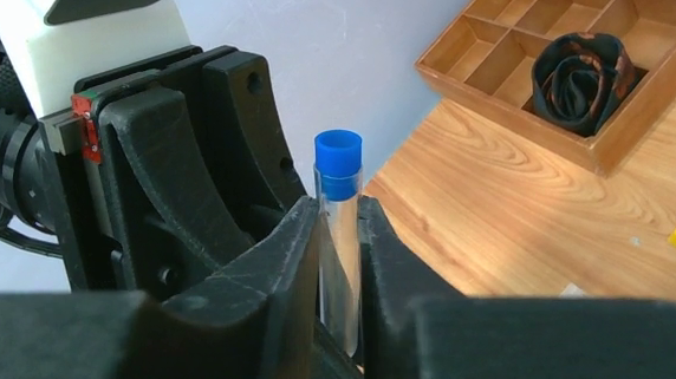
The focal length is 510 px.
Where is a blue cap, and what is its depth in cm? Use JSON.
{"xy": [338, 143], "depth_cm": 13.9}
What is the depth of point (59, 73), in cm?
14.3
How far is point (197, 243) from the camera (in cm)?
14.7
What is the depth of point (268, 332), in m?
0.07
